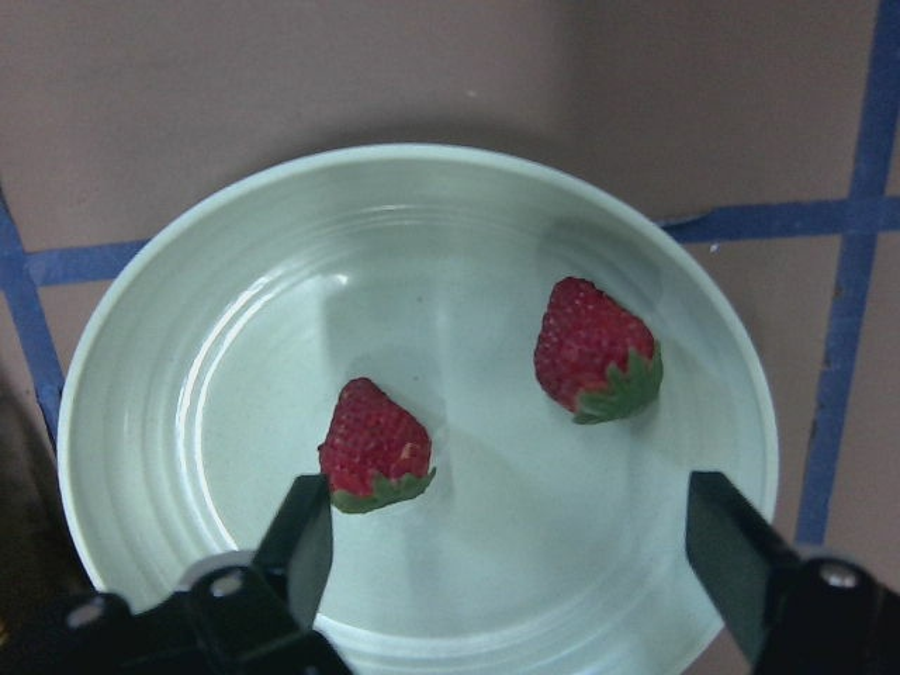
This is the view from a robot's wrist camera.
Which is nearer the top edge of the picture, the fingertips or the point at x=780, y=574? the fingertips
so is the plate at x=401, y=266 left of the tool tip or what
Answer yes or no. yes
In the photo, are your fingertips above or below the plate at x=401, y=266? below
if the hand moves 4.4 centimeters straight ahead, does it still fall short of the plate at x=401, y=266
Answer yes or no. no
